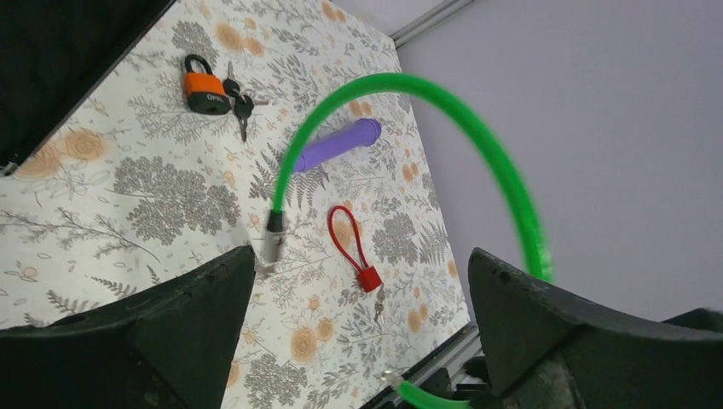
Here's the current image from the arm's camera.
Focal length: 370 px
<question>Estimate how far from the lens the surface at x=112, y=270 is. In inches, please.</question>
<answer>12.2 in</answer>
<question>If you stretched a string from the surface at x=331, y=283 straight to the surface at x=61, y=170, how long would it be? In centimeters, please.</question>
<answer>32.4 cm</answer>
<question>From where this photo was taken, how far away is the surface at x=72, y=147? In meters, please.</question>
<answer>0.311 m</answer>
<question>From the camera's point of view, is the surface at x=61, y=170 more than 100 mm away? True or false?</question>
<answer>true</answer>
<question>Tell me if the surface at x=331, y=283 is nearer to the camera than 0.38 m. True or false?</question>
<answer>false</answer>
